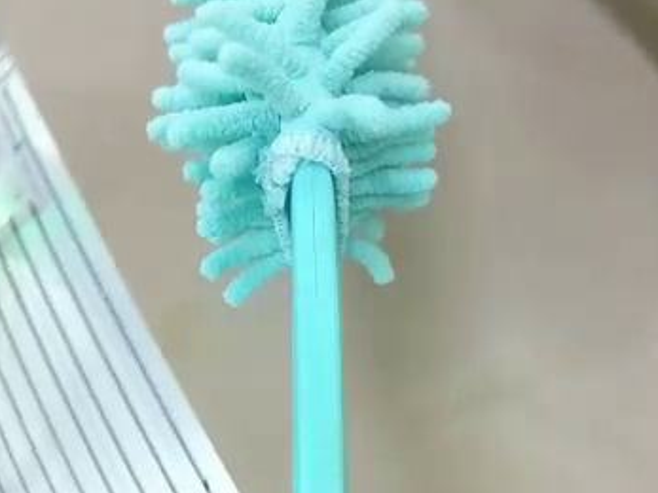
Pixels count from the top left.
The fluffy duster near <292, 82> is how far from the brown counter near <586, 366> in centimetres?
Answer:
32.3 centimetres.
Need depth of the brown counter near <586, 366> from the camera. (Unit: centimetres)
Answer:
40.5 centimetres.
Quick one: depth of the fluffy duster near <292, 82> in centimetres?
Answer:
15.3 centimetres.
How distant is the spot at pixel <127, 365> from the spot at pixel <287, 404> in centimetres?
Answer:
24.1 centimetres.
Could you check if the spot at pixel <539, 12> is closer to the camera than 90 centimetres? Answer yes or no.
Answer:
Yes.
